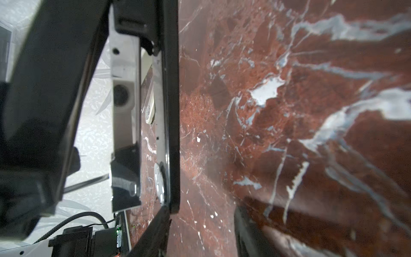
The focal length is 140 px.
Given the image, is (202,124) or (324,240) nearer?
(324,240)

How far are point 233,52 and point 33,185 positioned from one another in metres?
0.136

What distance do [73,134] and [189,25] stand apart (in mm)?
192

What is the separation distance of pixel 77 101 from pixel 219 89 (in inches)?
3.88

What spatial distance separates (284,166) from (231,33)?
106 millimetres

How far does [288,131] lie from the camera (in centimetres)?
7.8

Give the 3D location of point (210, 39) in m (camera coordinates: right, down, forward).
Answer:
(0.010, -0.087, 0.149)

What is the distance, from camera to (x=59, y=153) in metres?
0.063

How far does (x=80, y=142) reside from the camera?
1.859 feet

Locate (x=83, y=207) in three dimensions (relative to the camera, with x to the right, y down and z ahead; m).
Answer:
(-0.500, 0.310, 0.617)

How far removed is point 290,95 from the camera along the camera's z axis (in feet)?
0.261

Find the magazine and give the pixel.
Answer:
(124,66)

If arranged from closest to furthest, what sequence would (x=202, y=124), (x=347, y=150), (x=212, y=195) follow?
(x=347, y=150) < (x=212, y=195) < (x=202, y=124)

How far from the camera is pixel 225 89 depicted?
0.121 meters

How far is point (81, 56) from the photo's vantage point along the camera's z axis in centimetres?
6.0

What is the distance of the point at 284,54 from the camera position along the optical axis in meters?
0.084

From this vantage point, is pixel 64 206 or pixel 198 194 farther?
pixel 64 206

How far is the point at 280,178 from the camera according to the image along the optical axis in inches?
3.11
